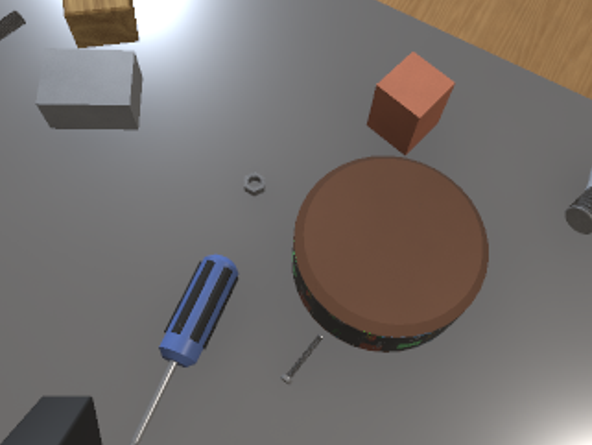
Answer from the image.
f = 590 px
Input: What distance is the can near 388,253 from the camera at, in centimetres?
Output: 24.4 cm
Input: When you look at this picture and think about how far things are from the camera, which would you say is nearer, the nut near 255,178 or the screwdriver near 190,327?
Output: the screwdriver
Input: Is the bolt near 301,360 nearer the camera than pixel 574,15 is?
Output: yes
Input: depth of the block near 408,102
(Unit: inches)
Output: 11.0 in
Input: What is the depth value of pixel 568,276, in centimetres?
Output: 28.0 cm
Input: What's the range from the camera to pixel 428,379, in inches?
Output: 10.1 in
